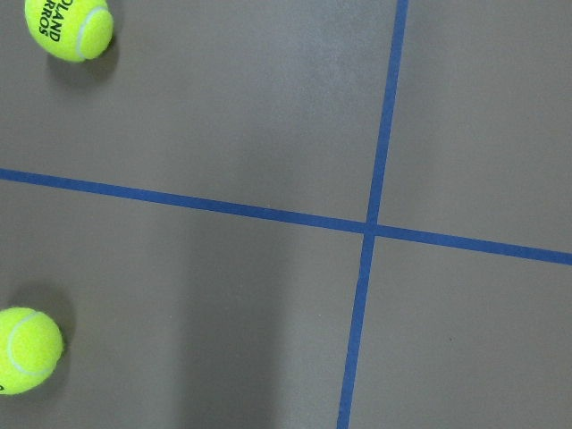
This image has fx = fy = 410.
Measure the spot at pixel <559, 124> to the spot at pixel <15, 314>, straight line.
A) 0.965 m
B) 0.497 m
B
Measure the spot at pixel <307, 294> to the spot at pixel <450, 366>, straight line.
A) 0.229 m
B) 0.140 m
B
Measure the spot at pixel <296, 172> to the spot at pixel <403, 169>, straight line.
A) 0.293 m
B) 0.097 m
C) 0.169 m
B
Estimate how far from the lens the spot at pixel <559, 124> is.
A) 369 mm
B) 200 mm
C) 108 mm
A
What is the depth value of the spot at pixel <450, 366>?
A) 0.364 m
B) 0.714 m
A
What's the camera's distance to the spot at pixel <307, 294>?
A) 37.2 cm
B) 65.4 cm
A
